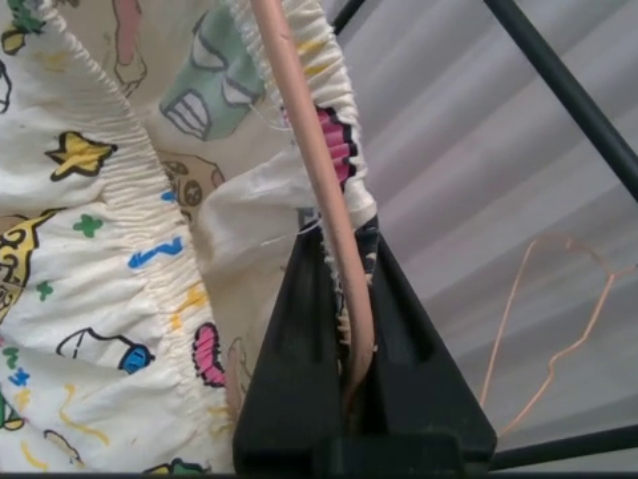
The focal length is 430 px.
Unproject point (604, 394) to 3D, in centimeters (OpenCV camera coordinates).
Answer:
(65.7, 35.8, 101.9)

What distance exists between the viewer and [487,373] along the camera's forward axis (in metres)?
1.219

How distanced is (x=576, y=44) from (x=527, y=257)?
19.67 inches

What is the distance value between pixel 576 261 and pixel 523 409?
1.382ft

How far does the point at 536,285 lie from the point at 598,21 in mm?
606

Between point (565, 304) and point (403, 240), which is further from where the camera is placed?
point (403, 240)

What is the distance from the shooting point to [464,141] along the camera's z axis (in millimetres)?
1201

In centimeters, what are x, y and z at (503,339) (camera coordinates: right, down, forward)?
(49.1, 26.8, 117.7)

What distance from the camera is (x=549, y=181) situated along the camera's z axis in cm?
105.6

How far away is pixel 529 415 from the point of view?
1.150m

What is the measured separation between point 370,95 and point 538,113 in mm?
537

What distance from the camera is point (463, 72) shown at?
118.3 cm

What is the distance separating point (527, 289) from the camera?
112.0 cm

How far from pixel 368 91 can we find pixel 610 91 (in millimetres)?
683

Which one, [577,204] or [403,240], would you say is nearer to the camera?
[577,204]

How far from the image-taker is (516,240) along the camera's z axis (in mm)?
1126

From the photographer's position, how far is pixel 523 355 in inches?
44.93

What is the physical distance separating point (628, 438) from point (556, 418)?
29.43 inches

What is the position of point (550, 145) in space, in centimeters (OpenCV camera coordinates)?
(54.9, -22.3, 104.4)

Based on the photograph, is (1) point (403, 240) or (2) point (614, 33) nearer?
(2) point (614, 33)

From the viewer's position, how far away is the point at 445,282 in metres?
1.287
